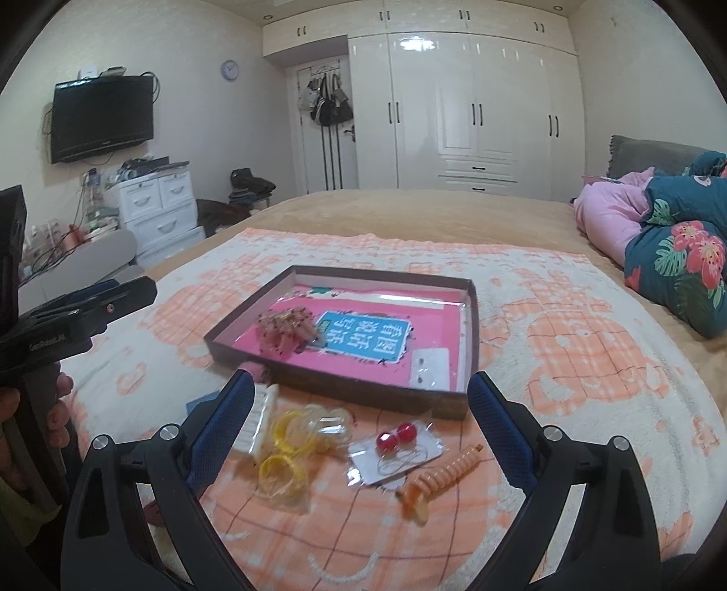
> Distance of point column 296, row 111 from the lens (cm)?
~287.7 cm
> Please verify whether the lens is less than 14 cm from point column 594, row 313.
no
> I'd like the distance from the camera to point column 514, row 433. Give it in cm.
~6.9 cm
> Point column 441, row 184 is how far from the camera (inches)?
~96.7 in
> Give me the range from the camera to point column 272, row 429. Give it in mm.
~195 mm
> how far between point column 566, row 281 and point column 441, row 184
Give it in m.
~2.309 m
